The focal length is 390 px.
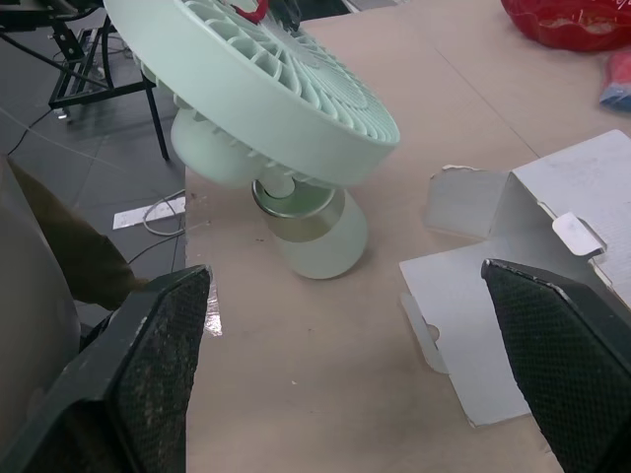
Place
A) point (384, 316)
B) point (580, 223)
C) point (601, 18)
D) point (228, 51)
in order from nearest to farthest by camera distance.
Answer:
1. point (228, 51)
2. point (580, 223)
3. point (384, 316)
4. point (601, 18)

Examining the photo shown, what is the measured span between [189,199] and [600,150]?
37.4cm

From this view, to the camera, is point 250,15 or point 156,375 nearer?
point 156,375

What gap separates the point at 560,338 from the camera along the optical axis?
7.1cm

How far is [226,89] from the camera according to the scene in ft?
0.44

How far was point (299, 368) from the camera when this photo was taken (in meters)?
0.29

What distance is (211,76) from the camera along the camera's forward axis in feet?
0.44

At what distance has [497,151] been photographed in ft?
1.36

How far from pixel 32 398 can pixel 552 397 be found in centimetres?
26.4

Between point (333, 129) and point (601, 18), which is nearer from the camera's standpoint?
point (333, 129)

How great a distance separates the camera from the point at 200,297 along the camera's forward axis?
0.09m

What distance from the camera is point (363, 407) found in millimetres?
264

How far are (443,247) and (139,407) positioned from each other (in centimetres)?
31.7

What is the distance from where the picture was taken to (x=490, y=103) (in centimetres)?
47.0

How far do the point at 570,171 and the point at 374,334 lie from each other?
0.18 meters

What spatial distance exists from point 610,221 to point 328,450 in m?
0.23

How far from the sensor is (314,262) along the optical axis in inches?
12.58

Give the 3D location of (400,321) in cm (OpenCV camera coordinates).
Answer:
(6.6, 6.7, 30.3)

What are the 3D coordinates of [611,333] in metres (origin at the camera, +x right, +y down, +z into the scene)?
(0.049, 0.016, 0.063)

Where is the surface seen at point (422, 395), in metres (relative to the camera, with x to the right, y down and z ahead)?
(0.073, 0.110, 0.265)

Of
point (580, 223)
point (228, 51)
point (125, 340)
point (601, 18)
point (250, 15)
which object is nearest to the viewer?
point (125, 340)

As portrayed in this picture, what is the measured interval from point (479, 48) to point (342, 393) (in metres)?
0.52

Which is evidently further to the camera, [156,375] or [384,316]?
[384,316]
